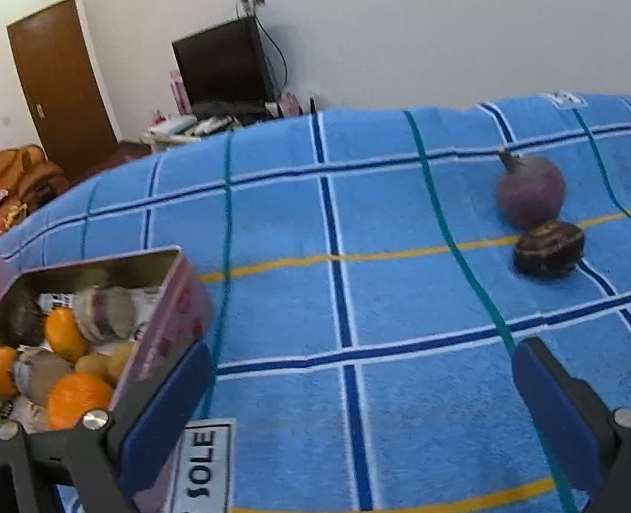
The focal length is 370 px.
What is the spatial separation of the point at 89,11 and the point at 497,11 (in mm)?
4070

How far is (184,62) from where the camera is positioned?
6.046 ft

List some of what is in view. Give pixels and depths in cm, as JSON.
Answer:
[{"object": "round purple fruit", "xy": [530, 190], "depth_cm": 20.7}, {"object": "dark brown fruit", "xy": [547, 248], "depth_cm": 17.7}, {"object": "open pink tin", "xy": [72, 341], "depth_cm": 20.7}, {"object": "blue checked cloth", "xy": [401, 366], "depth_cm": 16.9}]

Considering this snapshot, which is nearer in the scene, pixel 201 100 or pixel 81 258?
pixel 81 258

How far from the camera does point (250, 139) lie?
0.301m

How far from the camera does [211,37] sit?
1.586m

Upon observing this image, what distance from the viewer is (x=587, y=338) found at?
5.80 inches

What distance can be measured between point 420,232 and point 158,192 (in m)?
0.227

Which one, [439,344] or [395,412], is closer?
[395,412]

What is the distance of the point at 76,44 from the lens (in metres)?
2.955

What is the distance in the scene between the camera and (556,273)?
0.187 meters

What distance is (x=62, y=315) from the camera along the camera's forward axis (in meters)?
0.214

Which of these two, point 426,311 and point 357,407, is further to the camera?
point 426,311

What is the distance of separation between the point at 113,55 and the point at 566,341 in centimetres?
398.8

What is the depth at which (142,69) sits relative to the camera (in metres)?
2.572

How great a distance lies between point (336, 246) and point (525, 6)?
43.44 inches

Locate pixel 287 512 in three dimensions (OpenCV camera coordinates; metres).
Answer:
(-0.015, 0.105, 0.124)

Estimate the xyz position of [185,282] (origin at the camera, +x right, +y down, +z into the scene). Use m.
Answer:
(-0.078, 0.016, 0.207)
